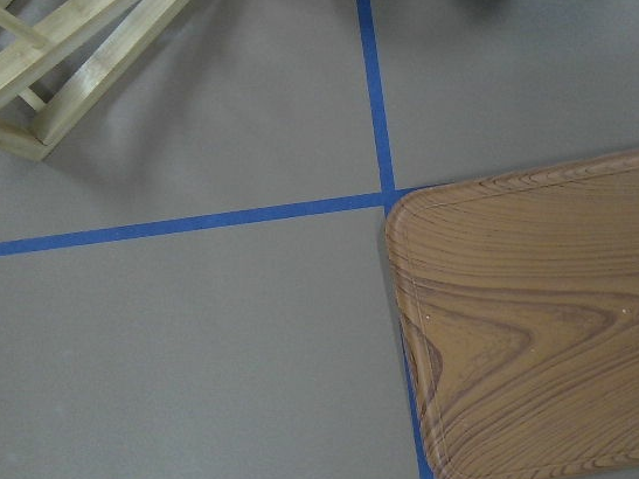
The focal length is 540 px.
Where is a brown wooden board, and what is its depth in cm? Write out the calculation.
Pixel: (551, 284)
Edges: (542, 170), (597, 470)
Size in pixels = √((597 − 542)² + (470 − 170)²) = 305 px
Real size ≈ 21.2 cm
Distance = focal length × real size / size in pixels = 540 × 21.2 / 305 = 37.5 cm
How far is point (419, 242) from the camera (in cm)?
38.4
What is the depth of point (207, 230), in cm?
40.4
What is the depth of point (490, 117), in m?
0.40
